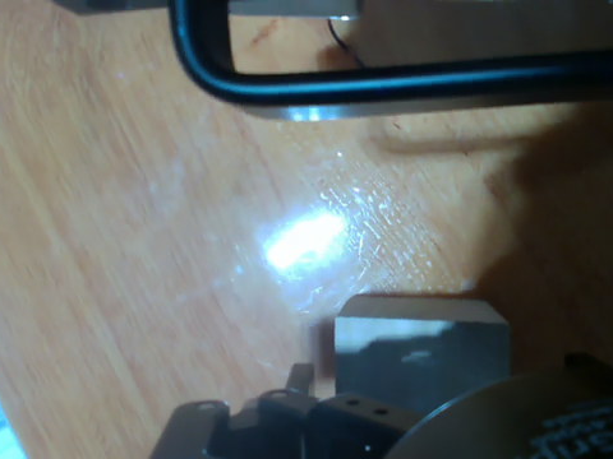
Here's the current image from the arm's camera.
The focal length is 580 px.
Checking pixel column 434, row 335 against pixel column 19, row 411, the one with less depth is pixel column 434, row 335.
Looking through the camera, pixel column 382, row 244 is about 25.3 cm away.
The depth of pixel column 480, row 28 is 24.6 cm.
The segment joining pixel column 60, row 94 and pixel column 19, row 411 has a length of 15.0 cm.
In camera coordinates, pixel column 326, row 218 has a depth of 25.7 cm.
